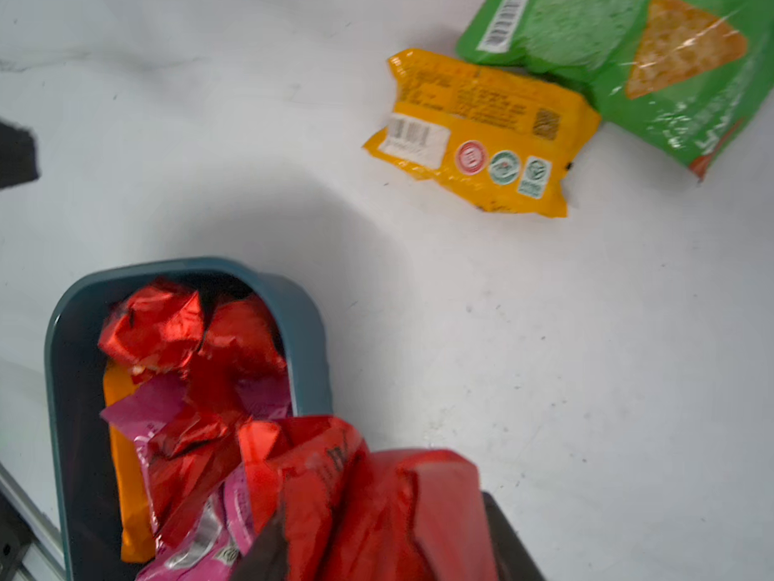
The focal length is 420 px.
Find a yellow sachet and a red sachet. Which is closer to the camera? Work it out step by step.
Yellow sachet: pixel (487, 131), depth ≈ 20.6 cm
Red sachet: pixel (150, 337), depth ≈ 23.3 cm
Comparison: 20.6 < 23.3
Answer: yellow sachet
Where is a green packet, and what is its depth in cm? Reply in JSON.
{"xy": [663, 4], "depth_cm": 17.5}
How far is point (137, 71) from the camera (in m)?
0.297
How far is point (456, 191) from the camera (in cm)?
21.8
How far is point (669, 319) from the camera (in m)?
0.209
